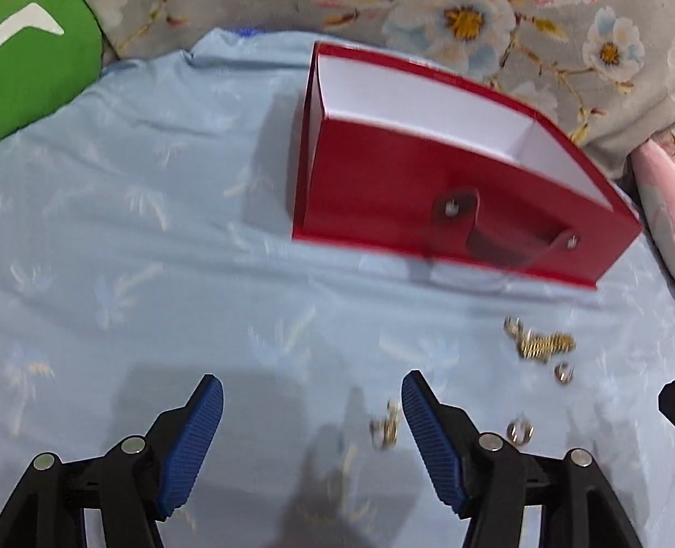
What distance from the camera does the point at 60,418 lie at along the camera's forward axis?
112mm

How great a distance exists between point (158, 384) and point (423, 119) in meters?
0.42

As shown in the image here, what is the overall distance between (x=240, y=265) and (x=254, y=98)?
11.03 inches

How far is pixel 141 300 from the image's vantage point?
170 mm

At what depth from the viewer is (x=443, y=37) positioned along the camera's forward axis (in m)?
0.43

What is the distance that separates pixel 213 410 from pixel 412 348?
0.412 feet

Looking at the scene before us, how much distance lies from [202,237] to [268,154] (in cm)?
12.9

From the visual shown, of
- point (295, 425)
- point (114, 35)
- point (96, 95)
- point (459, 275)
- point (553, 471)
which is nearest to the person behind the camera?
point (553, 471)

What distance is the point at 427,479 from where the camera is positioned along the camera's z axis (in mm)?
140

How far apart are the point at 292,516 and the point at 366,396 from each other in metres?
0.07

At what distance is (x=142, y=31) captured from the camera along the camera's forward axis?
371 millimetres

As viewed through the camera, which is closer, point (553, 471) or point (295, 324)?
point (553, 471)

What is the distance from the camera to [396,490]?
0.440ft

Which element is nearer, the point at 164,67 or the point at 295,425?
the point at 295,425

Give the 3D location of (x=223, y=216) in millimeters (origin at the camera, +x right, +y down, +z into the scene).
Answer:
(-81, -42, 229)

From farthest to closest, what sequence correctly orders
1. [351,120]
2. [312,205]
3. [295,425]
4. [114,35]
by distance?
[114,35]
[312,205]
[351,120]
[295,425]

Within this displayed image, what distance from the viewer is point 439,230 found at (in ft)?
0.76

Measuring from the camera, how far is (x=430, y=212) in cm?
21.8

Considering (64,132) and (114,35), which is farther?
(114,35)

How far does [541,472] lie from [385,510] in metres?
0.09

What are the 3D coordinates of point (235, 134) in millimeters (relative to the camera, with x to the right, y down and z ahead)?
(-103, -147, 315)

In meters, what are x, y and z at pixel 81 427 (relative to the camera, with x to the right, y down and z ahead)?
(-0.123, 0.074, 0.114)

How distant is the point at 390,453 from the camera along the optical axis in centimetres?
14.6
